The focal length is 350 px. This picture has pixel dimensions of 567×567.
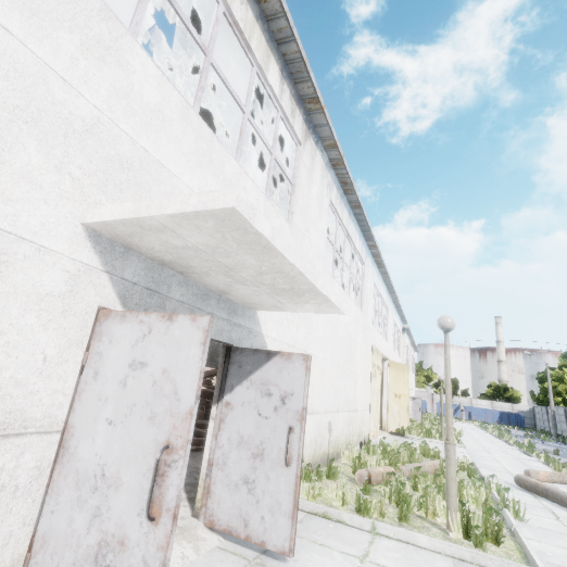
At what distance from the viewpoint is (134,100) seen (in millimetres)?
3268

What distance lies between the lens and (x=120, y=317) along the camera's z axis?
285 cm

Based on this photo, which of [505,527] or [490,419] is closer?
[505,527]

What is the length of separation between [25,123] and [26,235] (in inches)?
32.1

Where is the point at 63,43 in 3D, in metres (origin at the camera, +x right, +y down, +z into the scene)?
(-1.78, -1.93, 2.59)

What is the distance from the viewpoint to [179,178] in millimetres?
3918

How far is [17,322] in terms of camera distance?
2368 mm

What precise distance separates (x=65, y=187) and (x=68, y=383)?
1.58m

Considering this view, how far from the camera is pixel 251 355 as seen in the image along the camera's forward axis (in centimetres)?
486

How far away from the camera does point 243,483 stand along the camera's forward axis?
440 cm

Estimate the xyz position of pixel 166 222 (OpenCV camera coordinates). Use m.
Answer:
(-0.89, -0.47, 2.55)

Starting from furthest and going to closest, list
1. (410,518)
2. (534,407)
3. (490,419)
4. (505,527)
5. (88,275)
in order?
(534,407) → (490,419) → (505,527) → (410,518) → (88,275)

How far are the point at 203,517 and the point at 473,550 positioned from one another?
3.57 metres

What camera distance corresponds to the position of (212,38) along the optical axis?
15.0 feet

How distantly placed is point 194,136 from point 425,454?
13738 mm

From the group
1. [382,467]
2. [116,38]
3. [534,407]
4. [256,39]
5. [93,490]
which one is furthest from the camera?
[534,407]

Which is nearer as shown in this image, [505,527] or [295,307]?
[295,307]

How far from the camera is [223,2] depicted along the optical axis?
4810 mm

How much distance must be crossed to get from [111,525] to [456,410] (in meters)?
66.0

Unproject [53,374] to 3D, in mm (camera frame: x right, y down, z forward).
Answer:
(-1776, 694, 2623)

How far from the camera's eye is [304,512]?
5.77 meters

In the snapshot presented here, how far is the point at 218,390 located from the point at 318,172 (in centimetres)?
616

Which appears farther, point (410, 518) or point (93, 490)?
point (410, 518)
